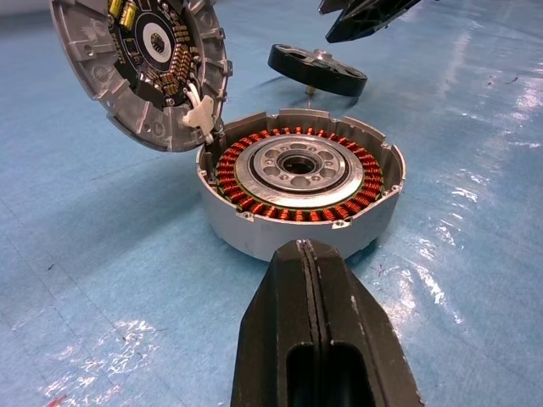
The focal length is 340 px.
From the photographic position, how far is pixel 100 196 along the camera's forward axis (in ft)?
0.588

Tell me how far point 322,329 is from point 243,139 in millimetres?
130

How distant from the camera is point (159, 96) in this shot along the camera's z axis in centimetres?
13.9

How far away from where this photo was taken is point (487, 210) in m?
0.180

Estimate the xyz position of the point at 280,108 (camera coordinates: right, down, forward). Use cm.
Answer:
(0.7, -8.0, 26.8)

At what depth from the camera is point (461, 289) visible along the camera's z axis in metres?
0.143

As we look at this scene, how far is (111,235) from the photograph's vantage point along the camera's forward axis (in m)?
0.159

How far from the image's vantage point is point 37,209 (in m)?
0.170

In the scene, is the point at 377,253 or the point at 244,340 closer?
the point at 244,340

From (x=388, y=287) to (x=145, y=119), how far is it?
0.396 ft

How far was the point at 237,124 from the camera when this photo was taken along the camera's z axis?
17.7cm

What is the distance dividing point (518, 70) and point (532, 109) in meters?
0.103

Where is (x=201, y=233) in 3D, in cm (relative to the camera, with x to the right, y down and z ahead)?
(-3.4, 1.3, 16.3)

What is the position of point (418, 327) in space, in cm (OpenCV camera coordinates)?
(5.7, 4.7, 13.0)

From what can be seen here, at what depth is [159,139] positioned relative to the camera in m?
0.135

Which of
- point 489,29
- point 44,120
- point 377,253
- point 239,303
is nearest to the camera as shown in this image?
point 239,303

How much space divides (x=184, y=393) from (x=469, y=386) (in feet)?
0.322

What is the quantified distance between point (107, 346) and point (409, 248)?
0.134 metres

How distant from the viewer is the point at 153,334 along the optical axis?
0.407ft

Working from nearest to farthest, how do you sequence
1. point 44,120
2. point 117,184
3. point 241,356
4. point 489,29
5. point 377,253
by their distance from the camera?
1. point 241,356
2. point 377,253
3. point 117,184
4. point 44,120
5. point 489,29

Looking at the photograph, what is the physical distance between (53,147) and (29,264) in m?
0.098

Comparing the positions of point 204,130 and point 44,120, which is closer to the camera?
point 204,130
